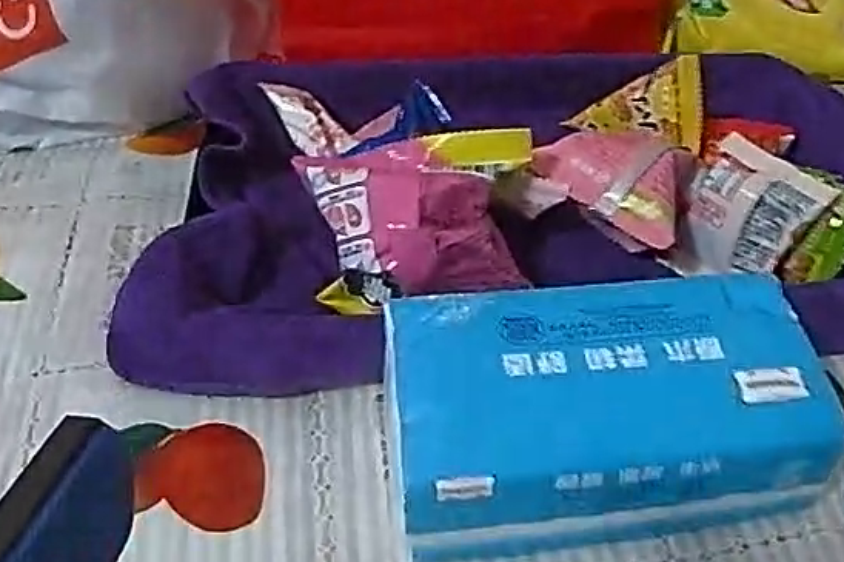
[request] Moving the purple towel at (214, 310) toward the blue tissue pack: is that a move to the left or to the right in this view?
[reply] right
[request] With the gripper fingers opening to 60 millimetres, is the blue tissue pack narrow enough to fit between them? True or false?
[reply] false
[request] Looking at the frame, which way is the purple towel at (214, 310) from the blue tissue pack, up or down?
[reply] up
